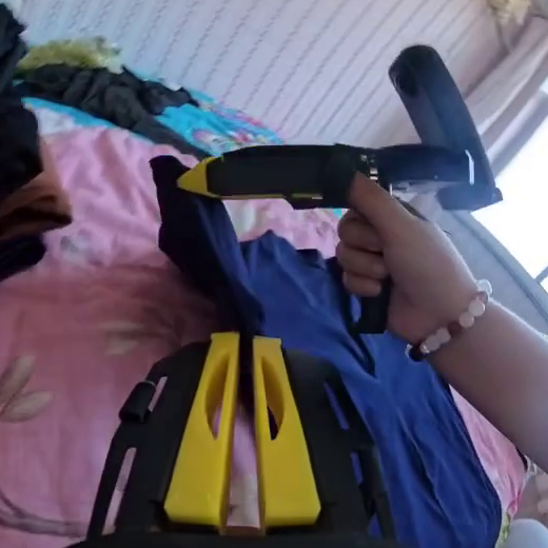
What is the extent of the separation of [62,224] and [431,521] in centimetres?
49.3

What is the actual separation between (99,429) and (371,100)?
2259 millimetres

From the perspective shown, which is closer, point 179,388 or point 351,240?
point 179,388

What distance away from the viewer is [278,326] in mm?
337

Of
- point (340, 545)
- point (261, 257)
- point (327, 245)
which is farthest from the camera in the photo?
point (327, 245)

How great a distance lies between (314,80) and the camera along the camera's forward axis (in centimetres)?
166.5

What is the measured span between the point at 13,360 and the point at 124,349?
8.3 cm

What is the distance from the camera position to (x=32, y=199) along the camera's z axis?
0.20m

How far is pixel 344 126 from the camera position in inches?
75.93

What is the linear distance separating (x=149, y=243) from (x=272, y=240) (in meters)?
0.20

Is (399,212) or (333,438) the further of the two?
(399,212)

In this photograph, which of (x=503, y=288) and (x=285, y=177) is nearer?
(x=285, y=177)

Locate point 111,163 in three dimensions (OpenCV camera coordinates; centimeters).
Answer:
(-23.5, -17.2, 39.0)

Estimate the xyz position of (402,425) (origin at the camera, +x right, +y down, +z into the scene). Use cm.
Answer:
(16.9, 18.6, 32.6)

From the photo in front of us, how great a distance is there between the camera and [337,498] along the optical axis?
0.06 metres

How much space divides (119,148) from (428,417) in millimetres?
656

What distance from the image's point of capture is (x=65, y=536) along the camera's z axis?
3.39 inches

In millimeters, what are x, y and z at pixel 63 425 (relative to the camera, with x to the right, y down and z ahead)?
(-126, 85, 133)

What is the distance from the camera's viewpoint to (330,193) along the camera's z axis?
17.1cm

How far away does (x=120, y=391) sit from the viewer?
0.564 ft

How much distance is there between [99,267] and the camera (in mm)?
244

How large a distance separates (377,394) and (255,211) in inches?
14.56

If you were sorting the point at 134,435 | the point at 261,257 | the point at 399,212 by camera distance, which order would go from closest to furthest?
the point at 134,435
the point at 399,212
the point at 261,257
